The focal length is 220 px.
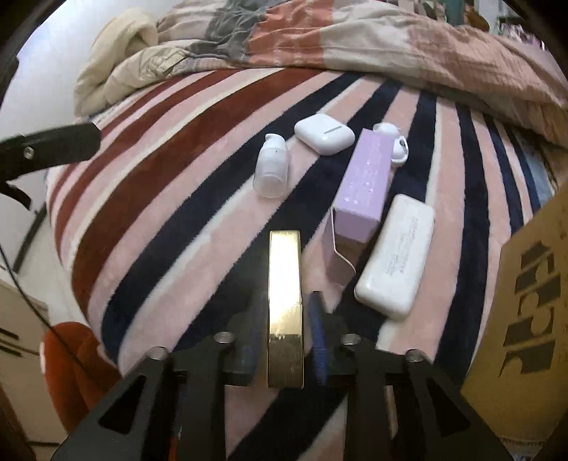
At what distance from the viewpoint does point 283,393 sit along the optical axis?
0.321 ft

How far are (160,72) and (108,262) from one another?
0.505 meters

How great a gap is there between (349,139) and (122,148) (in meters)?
0.299

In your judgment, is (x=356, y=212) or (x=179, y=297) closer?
(x=356, y=212)

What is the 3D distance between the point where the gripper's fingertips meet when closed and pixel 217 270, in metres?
0.047

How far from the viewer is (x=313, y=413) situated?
0.091 m

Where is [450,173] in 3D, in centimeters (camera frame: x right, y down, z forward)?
(16.4, -6.7, 16.0)

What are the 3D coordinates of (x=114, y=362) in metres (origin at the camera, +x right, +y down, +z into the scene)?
(-0.124, 0.089, 0.106)

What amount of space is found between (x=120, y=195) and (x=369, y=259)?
237mm

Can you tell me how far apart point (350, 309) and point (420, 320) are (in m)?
0.046

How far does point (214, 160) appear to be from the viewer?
0.611ft

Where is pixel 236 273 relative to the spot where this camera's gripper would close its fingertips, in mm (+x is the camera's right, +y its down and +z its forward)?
(-30, -17, 4)

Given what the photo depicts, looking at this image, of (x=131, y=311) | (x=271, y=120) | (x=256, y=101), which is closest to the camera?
(x=131, y=311)

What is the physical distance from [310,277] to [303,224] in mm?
38

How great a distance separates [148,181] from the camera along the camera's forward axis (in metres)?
0.183

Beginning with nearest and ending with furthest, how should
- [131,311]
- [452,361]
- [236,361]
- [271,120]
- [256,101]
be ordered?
1. [236,361]
2. [452,361]
3. [131,311]
4. [271,120]
5. [256,101]

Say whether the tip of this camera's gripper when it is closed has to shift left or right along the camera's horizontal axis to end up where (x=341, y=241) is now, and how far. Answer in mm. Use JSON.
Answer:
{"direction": "right", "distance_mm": 30}

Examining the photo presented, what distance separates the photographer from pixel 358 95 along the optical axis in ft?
0.781

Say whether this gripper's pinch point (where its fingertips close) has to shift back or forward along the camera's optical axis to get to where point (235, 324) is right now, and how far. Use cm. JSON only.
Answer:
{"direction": "back", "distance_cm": 3.8}

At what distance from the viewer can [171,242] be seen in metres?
0.147

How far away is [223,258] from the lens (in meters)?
0.139

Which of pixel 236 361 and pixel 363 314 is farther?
pixel 363 314

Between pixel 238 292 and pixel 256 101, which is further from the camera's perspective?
pixel 256 101

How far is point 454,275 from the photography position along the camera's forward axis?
117mm

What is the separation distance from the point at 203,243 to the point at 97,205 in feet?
0.550

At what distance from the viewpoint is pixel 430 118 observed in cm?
21.1

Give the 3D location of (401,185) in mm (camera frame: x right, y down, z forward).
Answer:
(97, -46, 157)
